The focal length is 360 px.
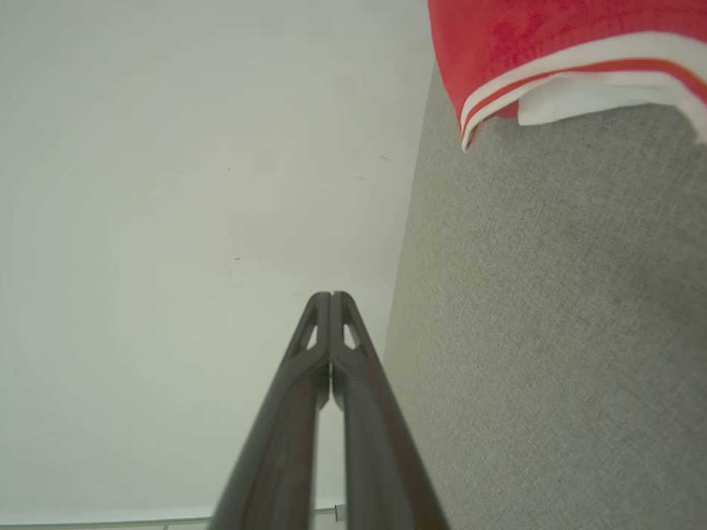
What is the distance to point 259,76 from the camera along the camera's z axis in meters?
0.474

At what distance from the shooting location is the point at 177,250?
59.9cm

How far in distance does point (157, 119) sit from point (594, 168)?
53.0cm

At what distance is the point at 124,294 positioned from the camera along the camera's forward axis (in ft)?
2.074

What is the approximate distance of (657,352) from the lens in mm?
126

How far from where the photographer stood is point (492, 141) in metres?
0.226

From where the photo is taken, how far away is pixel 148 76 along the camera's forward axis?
0.461 meters

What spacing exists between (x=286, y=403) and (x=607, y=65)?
12.6 cm

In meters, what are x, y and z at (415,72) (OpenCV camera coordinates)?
(0.083, -0.258, 0.486)

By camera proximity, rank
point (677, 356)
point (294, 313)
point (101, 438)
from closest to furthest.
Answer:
point (677, 356)
point (294, 313)
point (101, 438)

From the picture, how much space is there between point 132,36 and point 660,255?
56.9 centimetres

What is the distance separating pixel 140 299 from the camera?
63.9 centimetres

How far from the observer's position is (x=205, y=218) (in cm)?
57.7

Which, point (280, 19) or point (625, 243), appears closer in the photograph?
point (625, 243)

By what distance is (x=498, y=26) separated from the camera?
0.455ft

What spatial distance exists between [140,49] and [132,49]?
0.010 meters

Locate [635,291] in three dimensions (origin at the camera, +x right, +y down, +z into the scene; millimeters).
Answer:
(102, 10, 133)

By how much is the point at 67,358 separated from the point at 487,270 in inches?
32.20

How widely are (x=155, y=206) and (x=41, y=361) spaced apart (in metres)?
0.430

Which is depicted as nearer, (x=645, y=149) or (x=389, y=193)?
(x=645, y=149)

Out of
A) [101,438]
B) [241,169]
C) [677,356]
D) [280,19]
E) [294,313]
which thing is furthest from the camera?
[101,438]

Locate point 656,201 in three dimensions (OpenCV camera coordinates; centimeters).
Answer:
(10.3, -2.2, 12.4)
